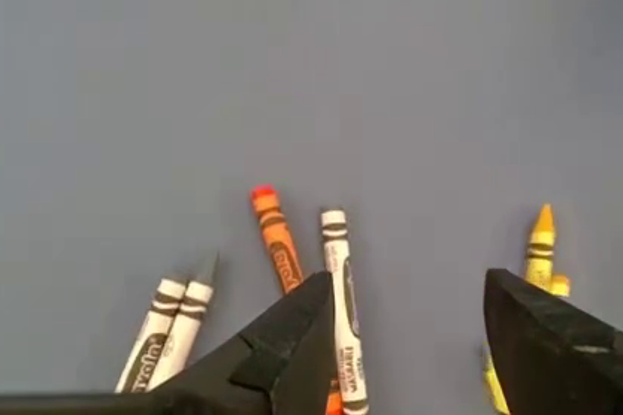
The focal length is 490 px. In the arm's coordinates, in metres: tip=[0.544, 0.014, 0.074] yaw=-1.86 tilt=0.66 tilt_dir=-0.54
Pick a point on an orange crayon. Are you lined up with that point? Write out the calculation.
Orange crayon: pixel (278, 241)
Going straight down, the gripper lands at: (355, 320)
Gap right in the picture ~ -0.028 m
Gap up in the picture ~ 0.026 m
Picture right, in the arm's axes = (cos(yaw), sin(yaw)) = (cos(-1.86), sin(-1.86)) = (-0.285, -0.958)
Picture up, in the arm's axes = (-sin(yaw), cos(yaw)) = (0.958, -0.285)
Move = gap right * picture right + gap up * picture up = -0.028 * (-0.285, -0.958) + 0.026 * (0.958, -0.285) = (0.033, 0.019) m
Goal = tip + move = (0.544, 0.014) + (0.033, 0.019) = (0.577, 0.033) m
Length of the move = sqrt(0.033**2 + 0.019**2) = 0.038 m
Lined up (within 0.02 m)? 0.038 >= 0.02, so no
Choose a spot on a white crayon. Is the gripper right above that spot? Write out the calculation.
White crayon: pixel (351, 376)
Going straight down, the gripper lands at: (355, 320)
Gap right in the picture ~ -0.002 m
Gap up in the picture ~ -0.019 m
Picture right, in the arm's axes = (cos(yaw), sin(yaw)) = (cos(-1.86), sin(-1.86)) = (-0.285, -0.958)
Picture up, in the arm's axes = (-sin(yaw), cos(yaw)) = (0.958, -0.285)
Move = gap right * picture right + gap up * picture up = -0.002 * (-0.285, -0.958) + (-0.019) * (0.958, -0.285) = (-0.018, 0.007) m
Goal = tip + move = (0.544, 0.014) + (-0.018, 0.007) = (0.526, 0.021) m
Length of the move = sqrt((-0.018)**2 + 0.007**2) = 0.019 m
Lined up (within 0.02 m)? 0.019 < 0.02, so yes
